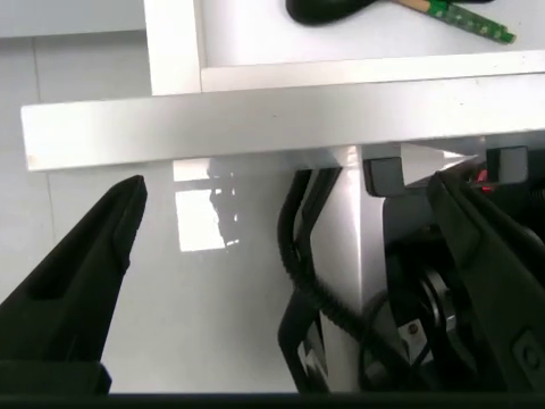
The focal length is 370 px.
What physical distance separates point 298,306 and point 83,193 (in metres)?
0.37

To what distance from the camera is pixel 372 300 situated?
1.432 feet

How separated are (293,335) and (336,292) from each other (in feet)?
0.26

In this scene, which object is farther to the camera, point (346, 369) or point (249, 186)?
point (249, 186)

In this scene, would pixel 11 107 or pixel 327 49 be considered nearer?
pixel 327 49

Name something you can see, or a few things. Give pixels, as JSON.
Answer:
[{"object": "spoon", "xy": [327, 9]}]

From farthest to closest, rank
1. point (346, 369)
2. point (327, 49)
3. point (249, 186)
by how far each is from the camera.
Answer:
point (249, 186), point (346, 369), point (327, 49)

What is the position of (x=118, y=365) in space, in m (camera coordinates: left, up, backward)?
(0.258, -0.269, -0.614)

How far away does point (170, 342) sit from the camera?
2.052 feet

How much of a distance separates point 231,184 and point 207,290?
181 millimetres

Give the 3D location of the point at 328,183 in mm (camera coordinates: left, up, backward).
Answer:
(-64, 24, -435)

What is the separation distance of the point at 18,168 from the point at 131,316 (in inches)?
11.24

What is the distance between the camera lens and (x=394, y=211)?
441 millimetres

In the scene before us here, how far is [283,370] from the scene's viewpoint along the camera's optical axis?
678 millimetres

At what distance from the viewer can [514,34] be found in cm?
27.5

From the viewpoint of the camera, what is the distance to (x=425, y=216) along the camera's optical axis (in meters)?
0.46

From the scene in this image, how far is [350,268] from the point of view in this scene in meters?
0.44

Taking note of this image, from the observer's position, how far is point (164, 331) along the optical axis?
62.1 cm
